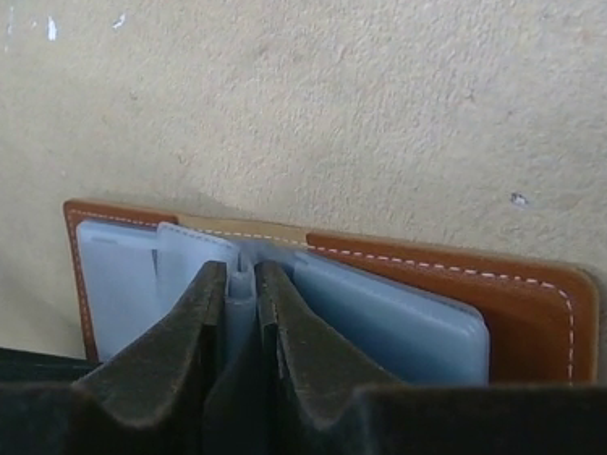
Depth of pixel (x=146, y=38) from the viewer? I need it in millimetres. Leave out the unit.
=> 164
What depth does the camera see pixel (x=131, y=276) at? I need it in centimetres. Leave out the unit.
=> 18.1
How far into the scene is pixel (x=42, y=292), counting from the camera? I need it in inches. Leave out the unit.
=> 9.4
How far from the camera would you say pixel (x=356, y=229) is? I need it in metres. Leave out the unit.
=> 0.135
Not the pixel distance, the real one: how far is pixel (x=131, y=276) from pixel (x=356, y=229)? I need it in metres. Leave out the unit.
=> 0.077
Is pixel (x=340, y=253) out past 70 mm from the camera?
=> yep
